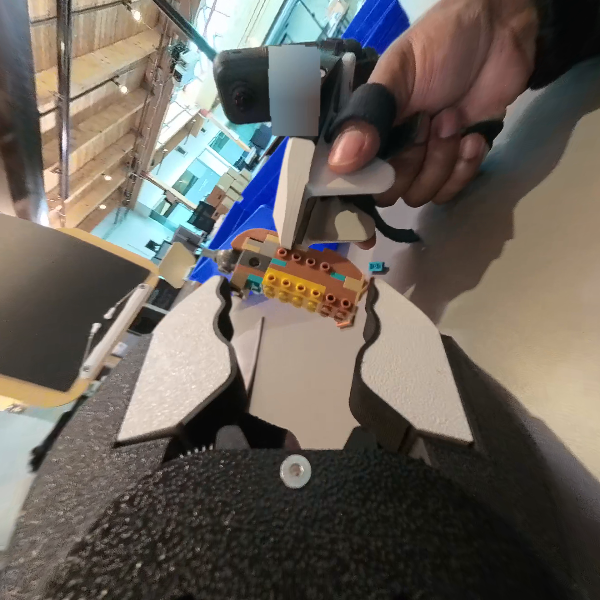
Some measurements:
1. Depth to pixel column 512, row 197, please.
6.3 inches
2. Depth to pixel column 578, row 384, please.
3.8 inches
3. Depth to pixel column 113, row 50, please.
160.0 inches
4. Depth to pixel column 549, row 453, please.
3.7 inches
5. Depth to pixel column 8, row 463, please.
151.9 inches
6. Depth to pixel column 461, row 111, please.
6.0 inches
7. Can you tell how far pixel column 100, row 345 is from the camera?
19.5 inches
